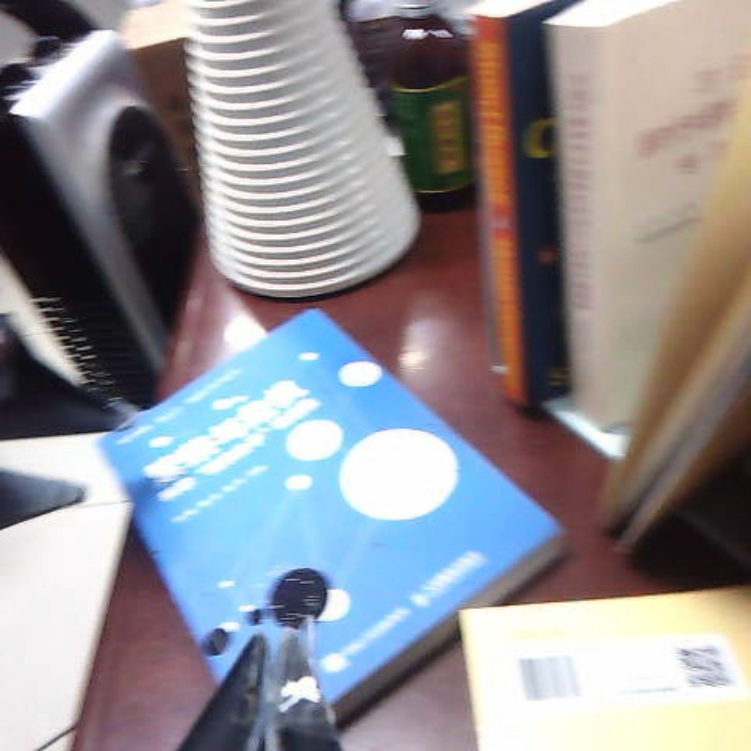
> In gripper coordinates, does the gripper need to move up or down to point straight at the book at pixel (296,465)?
Down.
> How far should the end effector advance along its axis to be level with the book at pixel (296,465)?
About 26.0 centimeters.
